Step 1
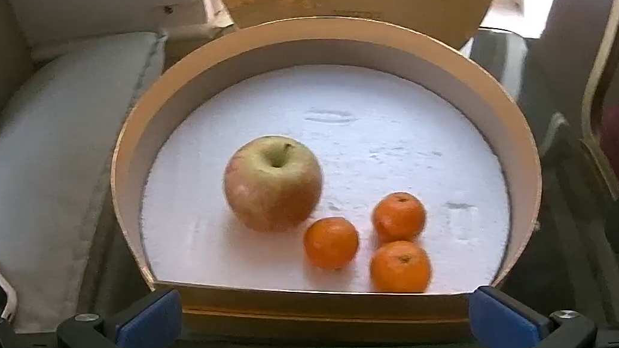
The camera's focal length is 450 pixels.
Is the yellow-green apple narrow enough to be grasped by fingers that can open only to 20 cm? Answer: yes
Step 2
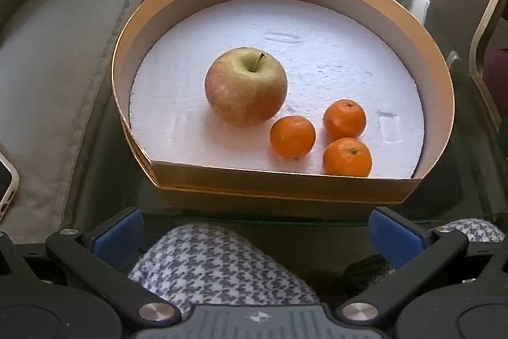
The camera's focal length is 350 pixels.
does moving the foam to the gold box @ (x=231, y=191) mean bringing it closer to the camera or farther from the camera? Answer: closer
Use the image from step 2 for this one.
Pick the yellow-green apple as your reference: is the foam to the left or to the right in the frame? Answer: right
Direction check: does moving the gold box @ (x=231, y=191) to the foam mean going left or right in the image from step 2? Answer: right
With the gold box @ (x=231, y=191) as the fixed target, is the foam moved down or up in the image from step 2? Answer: down
